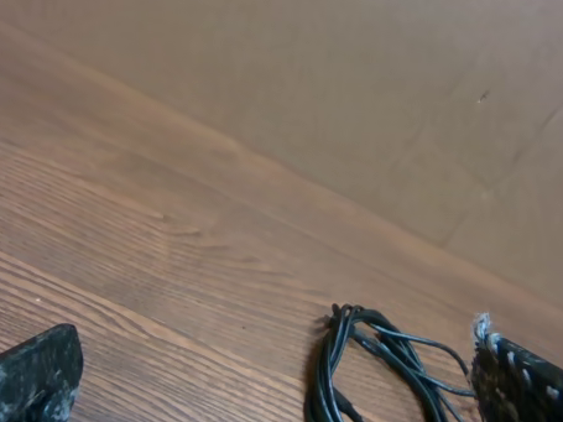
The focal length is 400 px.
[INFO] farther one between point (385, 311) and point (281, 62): Point (281, 62).
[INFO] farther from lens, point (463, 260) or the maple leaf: Not in view.
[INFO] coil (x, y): (332, 368)
